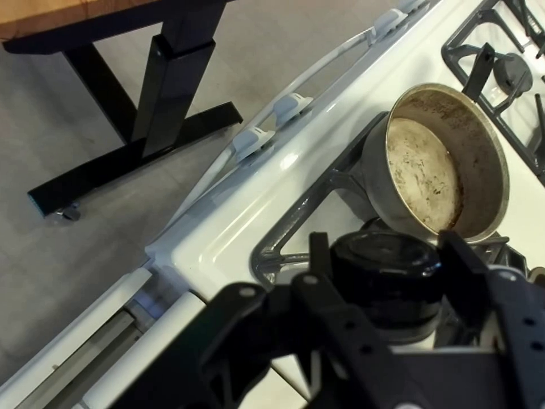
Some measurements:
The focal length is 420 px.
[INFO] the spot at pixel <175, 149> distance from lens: 1.25 m
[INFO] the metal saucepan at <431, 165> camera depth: 0.45 m
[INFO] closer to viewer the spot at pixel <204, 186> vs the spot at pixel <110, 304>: the spot at pixel <110, 304>
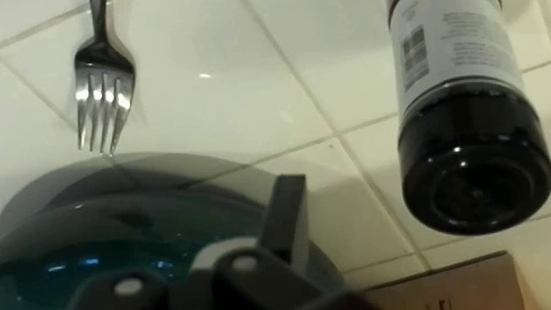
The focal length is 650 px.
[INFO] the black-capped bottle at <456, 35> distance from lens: 0.20 m
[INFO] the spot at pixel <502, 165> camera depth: 0.17 m
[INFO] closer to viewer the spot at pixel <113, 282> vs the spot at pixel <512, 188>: the spot at pixel <113, 282>
